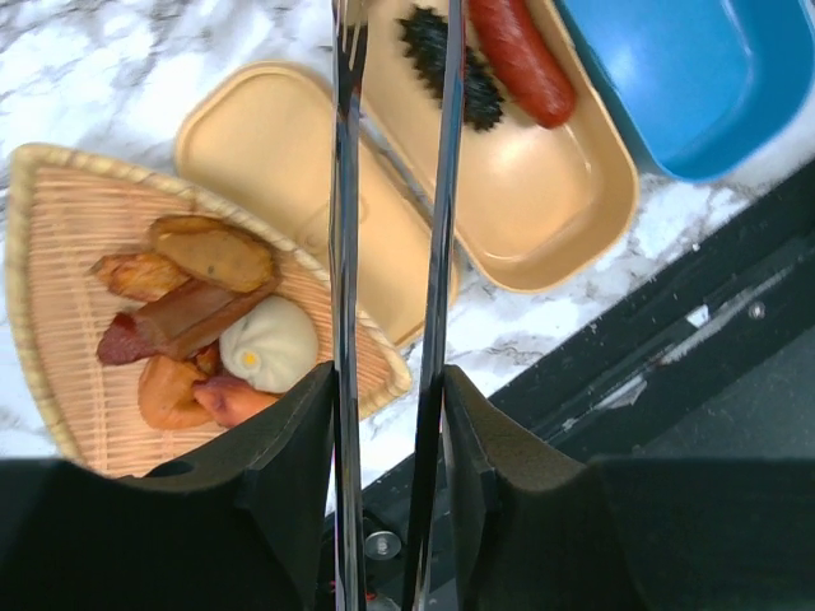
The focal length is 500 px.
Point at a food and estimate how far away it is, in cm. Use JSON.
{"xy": [522, 63], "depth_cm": 25.9}
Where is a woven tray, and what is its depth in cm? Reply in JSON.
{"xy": [80, 206], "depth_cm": 26.1}
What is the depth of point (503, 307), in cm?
34.3
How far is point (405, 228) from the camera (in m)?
0.31
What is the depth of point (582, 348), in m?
0.36
